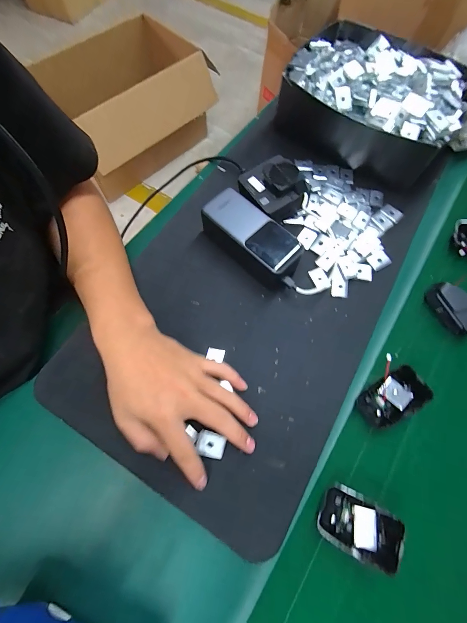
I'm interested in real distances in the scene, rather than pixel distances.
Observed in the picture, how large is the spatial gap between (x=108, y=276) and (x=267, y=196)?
8.60 inches

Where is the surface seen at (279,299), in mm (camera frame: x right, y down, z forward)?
(59, -17, 353)

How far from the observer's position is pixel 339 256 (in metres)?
0.365

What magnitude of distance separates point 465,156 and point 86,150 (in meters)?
0.553

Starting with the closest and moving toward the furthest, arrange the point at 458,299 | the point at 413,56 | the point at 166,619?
the point at 166,619
the point at 458,299
the point at 413,56

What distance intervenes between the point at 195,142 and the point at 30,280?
1.282 m

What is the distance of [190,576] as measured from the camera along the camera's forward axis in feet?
0.909

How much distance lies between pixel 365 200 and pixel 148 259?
0.320 metres

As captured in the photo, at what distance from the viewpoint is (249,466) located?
0.972 feet

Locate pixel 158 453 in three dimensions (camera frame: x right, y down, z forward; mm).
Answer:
(-71, 136, 286)

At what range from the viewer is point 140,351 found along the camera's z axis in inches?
10.86

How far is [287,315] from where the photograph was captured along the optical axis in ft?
1.137

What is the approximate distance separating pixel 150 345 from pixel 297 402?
168mm

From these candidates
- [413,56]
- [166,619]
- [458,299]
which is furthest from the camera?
[413,56]

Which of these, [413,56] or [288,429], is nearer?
[288,429]

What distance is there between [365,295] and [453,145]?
0.295m

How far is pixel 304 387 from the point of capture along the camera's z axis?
12.57 inches

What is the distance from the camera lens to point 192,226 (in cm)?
38.7

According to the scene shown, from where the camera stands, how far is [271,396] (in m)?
0.317

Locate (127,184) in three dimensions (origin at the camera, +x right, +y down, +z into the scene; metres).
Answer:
(-0.513, -0.632, 1.385)

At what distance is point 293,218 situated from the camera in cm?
39.0

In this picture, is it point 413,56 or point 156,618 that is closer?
point 156,618

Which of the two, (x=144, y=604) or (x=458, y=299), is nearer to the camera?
(x=144, y=604)
